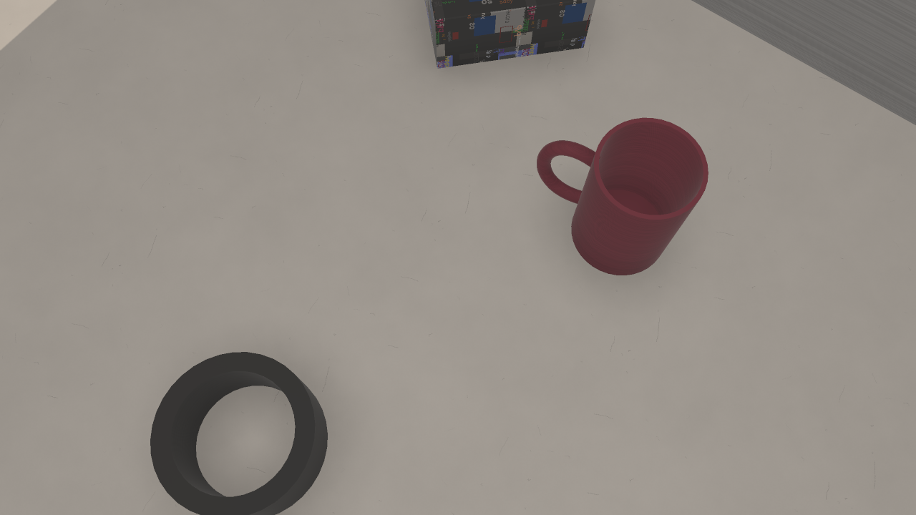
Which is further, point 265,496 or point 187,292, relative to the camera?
point 187,292

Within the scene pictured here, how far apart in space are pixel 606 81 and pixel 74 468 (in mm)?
480

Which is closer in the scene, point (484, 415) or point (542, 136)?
point (484, 415)

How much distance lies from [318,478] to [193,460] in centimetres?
8.2

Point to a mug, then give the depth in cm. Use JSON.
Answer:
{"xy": [639, 181], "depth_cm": 55.3}

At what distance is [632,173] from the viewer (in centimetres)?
54.6

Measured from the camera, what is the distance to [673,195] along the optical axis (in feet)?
1.738

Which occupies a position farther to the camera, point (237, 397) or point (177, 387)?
point (237, 397)

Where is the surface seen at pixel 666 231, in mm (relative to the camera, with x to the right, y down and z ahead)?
(132, -16, 480)

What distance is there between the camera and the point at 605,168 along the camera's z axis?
530 mm

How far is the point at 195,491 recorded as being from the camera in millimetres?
454

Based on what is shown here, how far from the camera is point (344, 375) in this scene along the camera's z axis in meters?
0.527

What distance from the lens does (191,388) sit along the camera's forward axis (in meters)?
0.476

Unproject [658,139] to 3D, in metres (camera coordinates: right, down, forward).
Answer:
(0.131, -0.077, 0.497)

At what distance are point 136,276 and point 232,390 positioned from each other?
0.115 metres

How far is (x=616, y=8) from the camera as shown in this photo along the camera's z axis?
63.5cm

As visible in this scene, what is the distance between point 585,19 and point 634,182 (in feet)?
0.443

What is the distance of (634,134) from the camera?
0.494 metres
